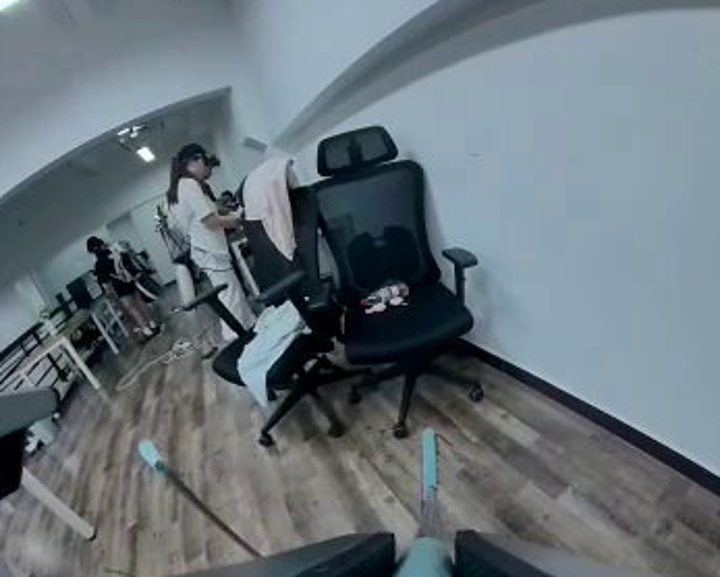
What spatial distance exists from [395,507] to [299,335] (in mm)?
784

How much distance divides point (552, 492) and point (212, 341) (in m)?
3.18

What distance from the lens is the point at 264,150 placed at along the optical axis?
128.73 inches

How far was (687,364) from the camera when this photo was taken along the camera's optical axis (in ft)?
1.87

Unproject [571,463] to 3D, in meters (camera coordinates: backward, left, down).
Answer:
(-0.813, -0.734, 0.587)

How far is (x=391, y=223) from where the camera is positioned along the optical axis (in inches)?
57.73

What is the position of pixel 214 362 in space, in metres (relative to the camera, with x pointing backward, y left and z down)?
(-1.449, 0.695, 0.316)

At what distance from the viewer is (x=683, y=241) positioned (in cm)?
54.5

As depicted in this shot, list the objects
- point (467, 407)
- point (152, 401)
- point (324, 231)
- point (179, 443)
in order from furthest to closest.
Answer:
1. point (152, 401)
2. point (179, 443)
3. point (324, 231)
4. point (467, 407)

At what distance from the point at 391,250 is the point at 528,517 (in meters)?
1.23

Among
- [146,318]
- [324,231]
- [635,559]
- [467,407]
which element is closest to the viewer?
[635,559]

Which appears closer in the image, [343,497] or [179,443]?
[343,497]

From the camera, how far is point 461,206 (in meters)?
1.30

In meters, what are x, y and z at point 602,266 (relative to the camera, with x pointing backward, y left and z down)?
(-0.786, -0.709, -0.106)

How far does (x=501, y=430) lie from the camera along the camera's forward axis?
1069mm

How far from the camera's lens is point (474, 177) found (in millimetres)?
1177

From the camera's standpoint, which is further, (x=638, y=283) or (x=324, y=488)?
(x=324, y=488)

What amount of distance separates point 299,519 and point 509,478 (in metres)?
0.81

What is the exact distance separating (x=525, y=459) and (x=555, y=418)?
0.25 m

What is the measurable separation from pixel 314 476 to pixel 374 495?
1.011 feet

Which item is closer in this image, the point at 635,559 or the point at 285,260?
the point at 635,559

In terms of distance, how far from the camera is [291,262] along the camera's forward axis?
153.4 cm

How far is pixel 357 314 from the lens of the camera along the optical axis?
1.43 metres
